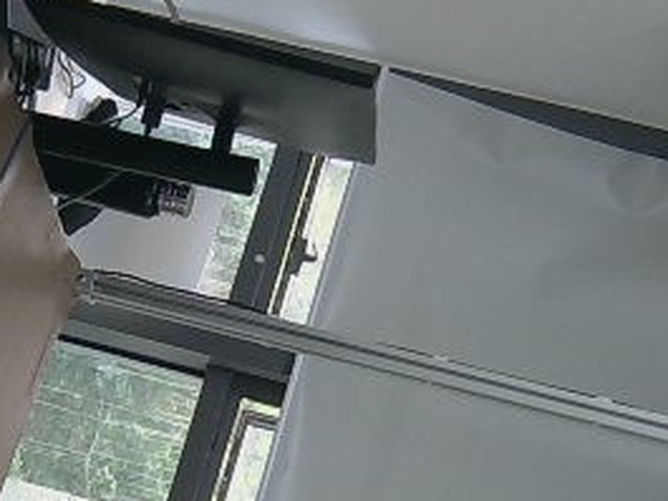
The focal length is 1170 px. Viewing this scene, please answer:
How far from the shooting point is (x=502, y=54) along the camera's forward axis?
9.798ft

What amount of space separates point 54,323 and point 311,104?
52.2 cm

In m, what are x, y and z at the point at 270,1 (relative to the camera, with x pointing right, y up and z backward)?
(-0.160, 0.613, -2.992)

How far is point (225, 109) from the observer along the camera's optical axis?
1.224m

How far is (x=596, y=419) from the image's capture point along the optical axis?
4.781 ft

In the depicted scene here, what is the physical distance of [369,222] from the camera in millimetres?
2984

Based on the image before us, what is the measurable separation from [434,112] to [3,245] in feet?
6.685

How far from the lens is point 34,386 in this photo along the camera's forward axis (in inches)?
56.48

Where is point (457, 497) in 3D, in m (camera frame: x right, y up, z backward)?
(0.284, -0.567, -2.676)

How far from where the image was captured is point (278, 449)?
268.8cm

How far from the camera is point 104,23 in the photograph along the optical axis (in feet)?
3.367

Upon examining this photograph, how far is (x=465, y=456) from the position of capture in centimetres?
271.6

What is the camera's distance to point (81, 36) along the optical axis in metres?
1.091

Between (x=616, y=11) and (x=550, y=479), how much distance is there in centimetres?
106.1

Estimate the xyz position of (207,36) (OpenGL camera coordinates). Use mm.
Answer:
(-107, 180, -1011)
